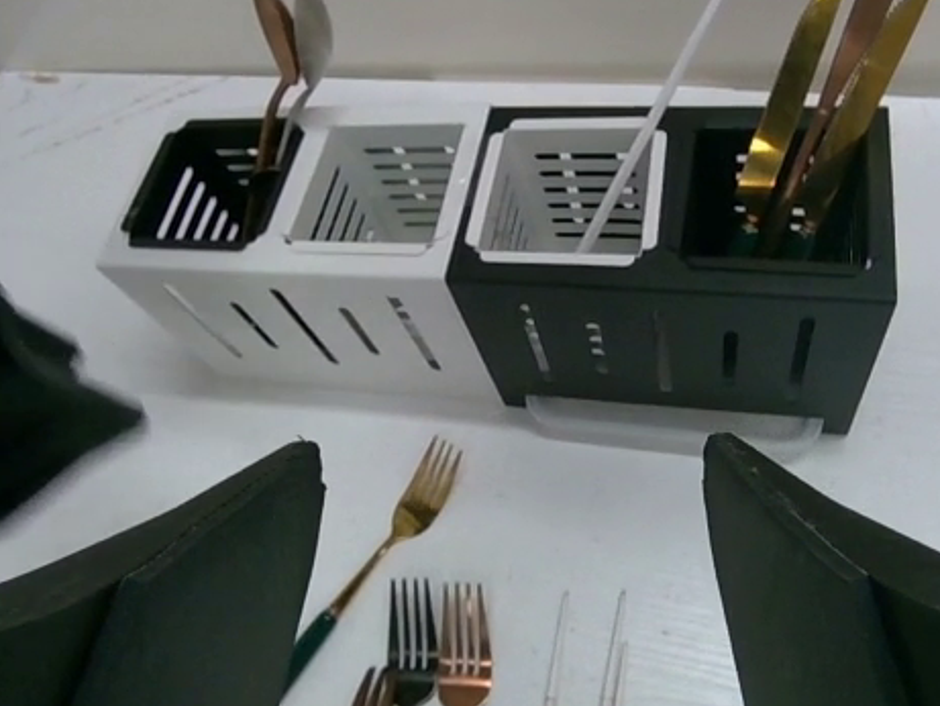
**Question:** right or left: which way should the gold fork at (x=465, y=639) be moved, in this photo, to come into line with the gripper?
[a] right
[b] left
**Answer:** [a]

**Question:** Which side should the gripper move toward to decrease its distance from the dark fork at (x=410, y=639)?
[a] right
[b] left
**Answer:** [b]

